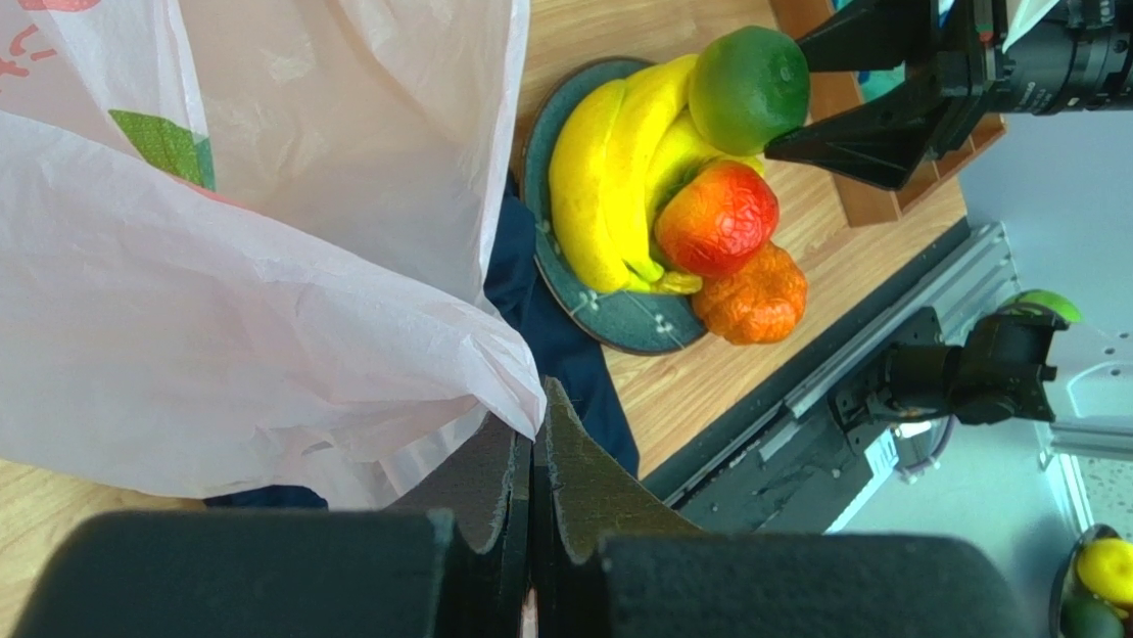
The red fruit at (715, 226) and the plate at (643, 323): which is further from the camera?

The plate.

The red fruit at (715, 226) — how wide is it in reality, in cm?

7.5 cm.

What distance is the long yellow fruit at (661, 83) from the camera at, in cm?

40.7 cm.

